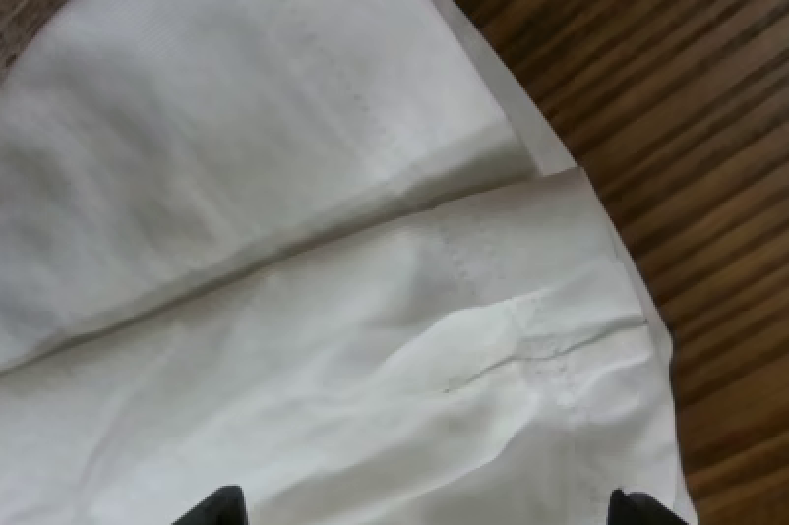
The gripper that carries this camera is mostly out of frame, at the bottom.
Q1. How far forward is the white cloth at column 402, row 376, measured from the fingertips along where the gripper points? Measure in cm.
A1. About 5.8 cm.

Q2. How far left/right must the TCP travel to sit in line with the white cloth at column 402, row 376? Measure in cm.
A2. 1.0 cm left.

